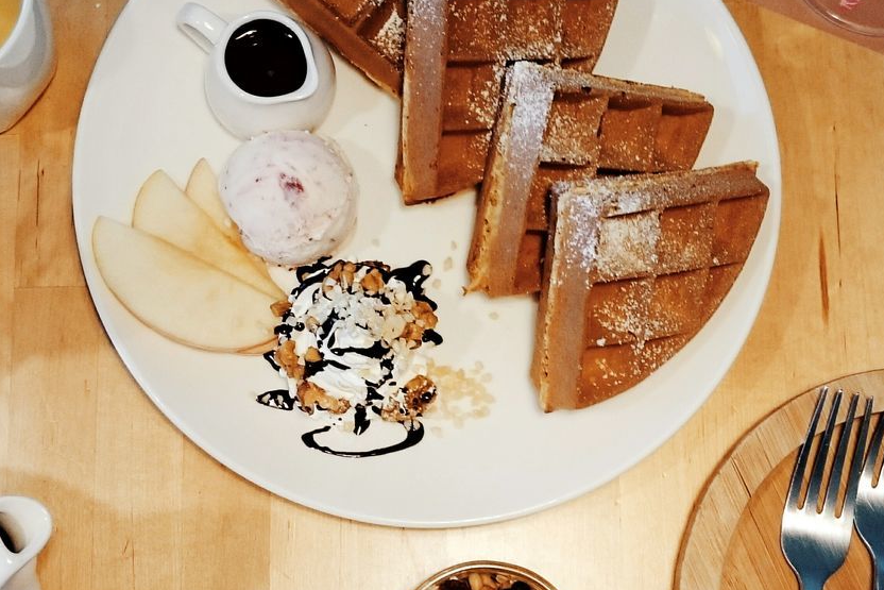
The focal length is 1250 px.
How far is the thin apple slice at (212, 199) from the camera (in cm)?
48.8
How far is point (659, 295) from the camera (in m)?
0.459
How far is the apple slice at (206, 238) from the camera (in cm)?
48.3
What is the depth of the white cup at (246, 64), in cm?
47.1
